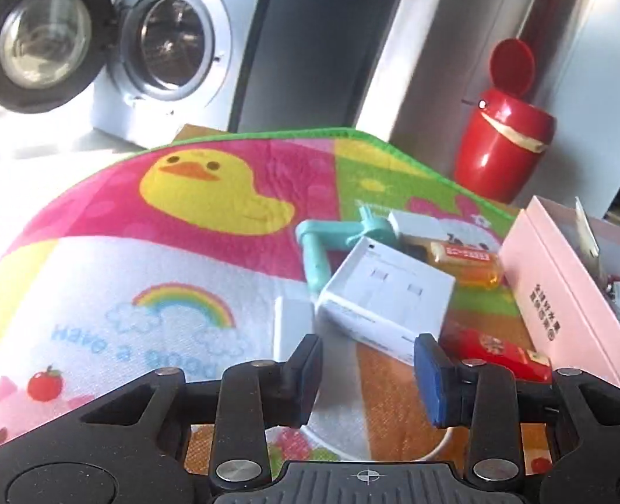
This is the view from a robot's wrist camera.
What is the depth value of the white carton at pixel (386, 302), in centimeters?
around 24.1 centimeters
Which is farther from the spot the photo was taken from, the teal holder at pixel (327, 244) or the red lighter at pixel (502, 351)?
the teal holder
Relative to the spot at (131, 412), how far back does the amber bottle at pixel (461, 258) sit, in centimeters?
around 21.5 centimeters
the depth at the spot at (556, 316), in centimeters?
around 25.6 centimeters
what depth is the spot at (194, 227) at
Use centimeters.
around 28.4 centimeters
